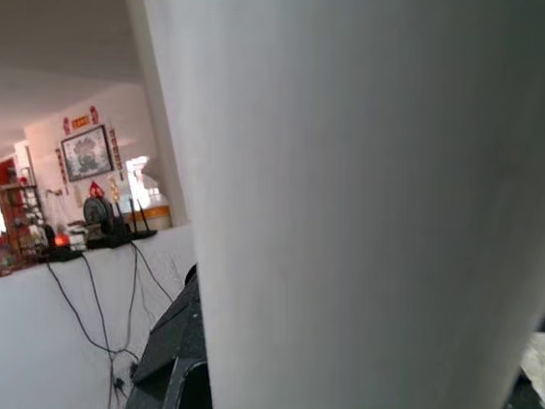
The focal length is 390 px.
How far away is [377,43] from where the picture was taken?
4.1 cm

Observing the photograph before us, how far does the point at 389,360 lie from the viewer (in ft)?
0.172

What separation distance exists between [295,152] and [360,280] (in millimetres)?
18

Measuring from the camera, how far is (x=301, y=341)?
2.09 inches

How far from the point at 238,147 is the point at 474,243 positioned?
3.1 cm

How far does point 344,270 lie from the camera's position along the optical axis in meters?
0.049

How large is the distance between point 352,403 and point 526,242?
0.032 meters

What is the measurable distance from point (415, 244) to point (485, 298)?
0.013m

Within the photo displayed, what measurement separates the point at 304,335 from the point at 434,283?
0.059ft

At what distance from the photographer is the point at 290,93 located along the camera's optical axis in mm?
44

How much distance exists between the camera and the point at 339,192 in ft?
0.150

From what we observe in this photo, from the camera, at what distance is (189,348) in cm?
7.0

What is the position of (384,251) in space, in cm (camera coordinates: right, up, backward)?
(1.3, -0.6, -4.7)

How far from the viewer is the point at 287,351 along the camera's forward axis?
0.054m

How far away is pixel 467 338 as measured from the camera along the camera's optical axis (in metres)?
0.052

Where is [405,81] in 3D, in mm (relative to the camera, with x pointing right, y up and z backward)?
(14, 13, -41)

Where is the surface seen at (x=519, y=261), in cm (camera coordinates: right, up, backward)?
(3.1, -0.7, -4.9)

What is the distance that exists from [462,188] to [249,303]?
3.1 cm
